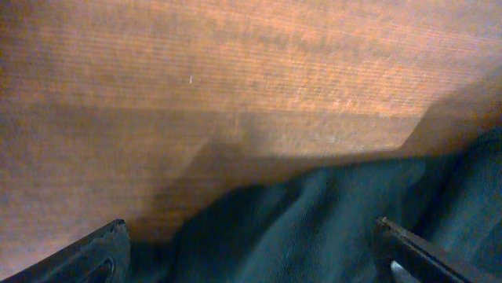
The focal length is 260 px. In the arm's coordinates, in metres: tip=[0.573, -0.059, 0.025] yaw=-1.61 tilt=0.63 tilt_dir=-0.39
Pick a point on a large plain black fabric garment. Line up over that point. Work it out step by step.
Large plain black fabric garment: at (283, 232)
Spot straight below the gripper: (234, 219)
Gap right in the picture ~ 0.025 m
Gap up in the picture ~ -0.007 m
Picture right, in the arm's axes = (cos(yaw), sin(yaw)) = (cos(-1.61), sin(-1.61)) = (-0.039, -0.999)
Picture up, in the arm's axes = (-sin(yaw), cos(yaw)) = (0.999, -0.039)
Move = gap right * picture right + gap up * picture up = 0.025 * (-0.039, -0.999) + (-0.007) * (0.999, -0.039) = (-0.008, -0.025) m
Goal = tip + move = (0.573, -0.059) + (-0.008, -0.025) = (0.565, -0.084) m
Length of the move = sqrt((-0.008)**2 + (-0.025)**2) = 0.026 m
Already lined up (within 0.02 m)? 0.026 >= 0.02, so no
